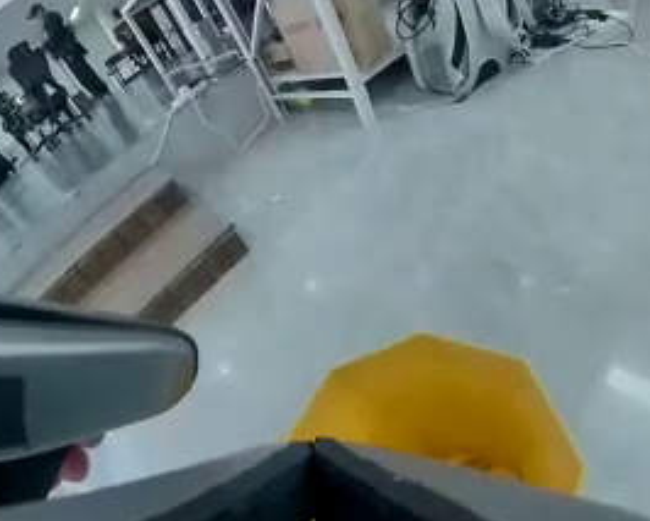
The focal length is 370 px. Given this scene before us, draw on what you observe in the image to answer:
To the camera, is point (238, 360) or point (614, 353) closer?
point (614, 353)

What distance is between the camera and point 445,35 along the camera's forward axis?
3.374 feet

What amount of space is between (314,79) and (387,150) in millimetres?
543

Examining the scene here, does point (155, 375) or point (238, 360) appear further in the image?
point (238, 360)

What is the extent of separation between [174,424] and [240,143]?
1242 mm

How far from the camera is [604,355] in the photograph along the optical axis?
0.478 metres

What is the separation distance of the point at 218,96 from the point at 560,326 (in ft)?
4.836

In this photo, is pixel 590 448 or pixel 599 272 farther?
pixel 599 272

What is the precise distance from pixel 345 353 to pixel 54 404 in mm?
625

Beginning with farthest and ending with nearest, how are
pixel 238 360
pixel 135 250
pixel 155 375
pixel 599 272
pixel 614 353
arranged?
pixel 135 250 > pixel 238 360 > pixel 599 272 > pixel 614 353 > pixel 155 375

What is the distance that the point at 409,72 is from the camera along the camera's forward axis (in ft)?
4.837

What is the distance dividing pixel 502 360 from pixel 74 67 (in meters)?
5.680

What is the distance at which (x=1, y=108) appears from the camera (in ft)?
10.519

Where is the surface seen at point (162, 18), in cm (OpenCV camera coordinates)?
(-220.7, -333.8, 426.1)

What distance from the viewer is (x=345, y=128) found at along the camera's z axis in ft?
4.336

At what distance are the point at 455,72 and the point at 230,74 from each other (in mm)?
919

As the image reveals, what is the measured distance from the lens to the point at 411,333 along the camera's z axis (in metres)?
0.649

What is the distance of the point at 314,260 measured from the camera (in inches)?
35.28

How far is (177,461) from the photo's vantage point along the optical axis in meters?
0.652

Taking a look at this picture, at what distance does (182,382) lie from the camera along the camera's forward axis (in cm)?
11.4

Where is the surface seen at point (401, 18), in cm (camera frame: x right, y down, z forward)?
(25.6, -79.2, 107.0)

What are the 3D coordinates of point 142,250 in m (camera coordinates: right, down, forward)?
(-0.580, -0.032, 1.096)

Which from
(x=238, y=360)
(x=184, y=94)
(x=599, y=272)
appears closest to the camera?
(x=599, y=272)
